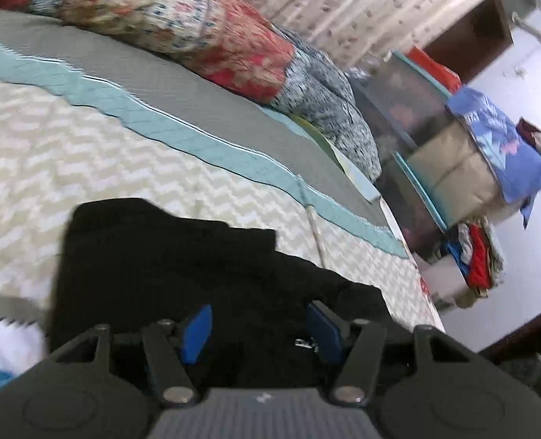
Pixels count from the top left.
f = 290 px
**Question:** Seen from the camera, which is farther off, the spot at (x=160, y=139) or the spot at (x=323, y=239)? Reply in plain English.
**Answer:** It's the spot at (x=323, y=239).

**Question:** Tell me the distance from the viewpoint to the spot at (x=472, y=256). (in cm) Reply in plain English.
**Answer:** Estimated at 73.8 cm.

**Question:** How far from the camera would you say the spot at (x=61, y=229) is (cm)? Reply in plain English.
**Answer:** About 19.0 cm from the camera.

**Question:** farther from camera: the spot at (x=349, y=155) or the spot at (x=255, y=210)? Reply in plain English.
**Answer:** The spot at (x=349, y=155), I'd say.

**Question:** Along the viewing direction, how far away is the spot at (x=334, y=268) (cm)? Reply in plain English.
**Answer:** The spot at (x=334, y=268) sits about 43.7 cm away.

